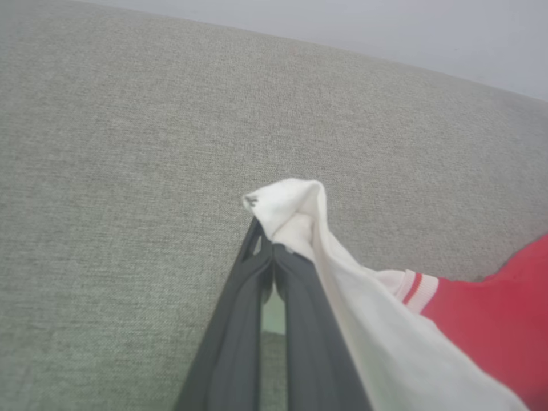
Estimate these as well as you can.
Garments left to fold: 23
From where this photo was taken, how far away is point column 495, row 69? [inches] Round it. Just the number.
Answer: 20
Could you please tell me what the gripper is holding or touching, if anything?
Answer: The gripper is touching a piece of white fabric at its tips.
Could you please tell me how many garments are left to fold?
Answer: There are 23 garments left to fold.
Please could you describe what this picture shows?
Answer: Dark gripper fingers meet a piece of white fabric, with red fabric trimmed with white to the right and a grey textured surface behind.
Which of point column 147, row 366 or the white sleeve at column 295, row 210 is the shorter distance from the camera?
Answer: white sleeve at column 295, row 210
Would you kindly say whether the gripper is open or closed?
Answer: Closed, or nearly so
